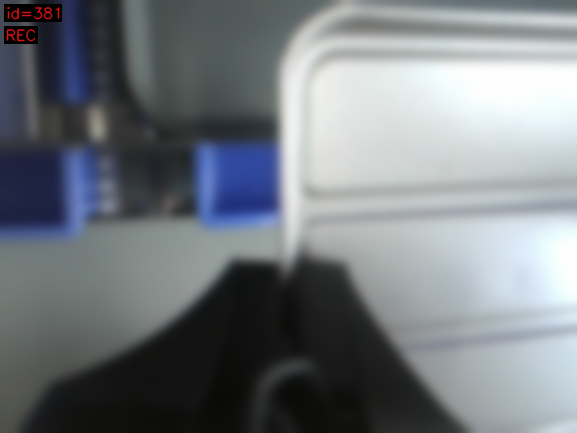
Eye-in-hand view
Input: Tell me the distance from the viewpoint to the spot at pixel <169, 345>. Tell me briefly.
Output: 75 mm, roughly.
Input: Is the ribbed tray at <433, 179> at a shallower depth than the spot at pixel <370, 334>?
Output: nope
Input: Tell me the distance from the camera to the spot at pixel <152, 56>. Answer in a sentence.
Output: It's about 267 mm away.
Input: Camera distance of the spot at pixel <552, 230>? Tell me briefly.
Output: Depth: 151 mm.
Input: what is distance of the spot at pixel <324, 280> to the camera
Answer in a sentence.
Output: The spot at pixel <324, 280> sits about 107 mm away.
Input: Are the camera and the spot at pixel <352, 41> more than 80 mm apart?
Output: yep
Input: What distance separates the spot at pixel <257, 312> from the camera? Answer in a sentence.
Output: That's 94 mm.
